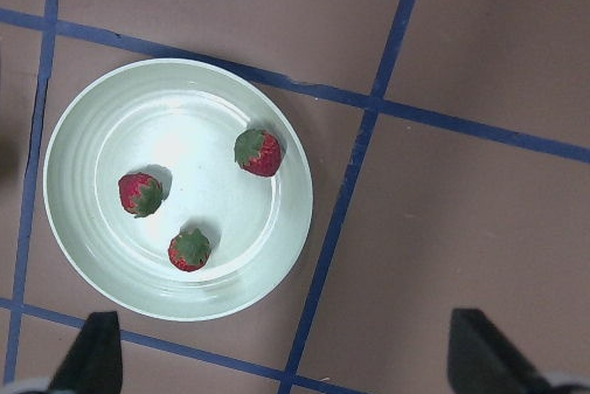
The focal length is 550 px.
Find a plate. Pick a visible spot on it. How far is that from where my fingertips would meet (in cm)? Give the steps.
Where the fingertips would meet: pixel (283, 322), depth ≈ 15.9 cm
Plate: pixel (162, 117), depth ≈ 39.5 cm
Forward = object depth - fingertip depth = 39.5 - 15.9 = 23.6 cm
Right of the fingertips ≈ -7.0 cm
Down from the fingertips ≈ -9.1 cm
Straight-line distance = sqrt(forward^2 + right^2 + down^2) = sqrt(23.6^2 + (-7.0)^2 + (-9.1)^2) = 26.2 cm
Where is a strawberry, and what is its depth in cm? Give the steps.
Pixel: (256, 146)
Edge pixels: (235, 152), (280, 152)
Size in the image = 280 - 235 = 45 px
True size ≈ 3.1 cm
Depth = focal length * true size / size in the image = 550 * 3.1 / 45 = 37.9 cm
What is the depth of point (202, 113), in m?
0.392
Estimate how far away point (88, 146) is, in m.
0.403
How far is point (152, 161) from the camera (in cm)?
40.8
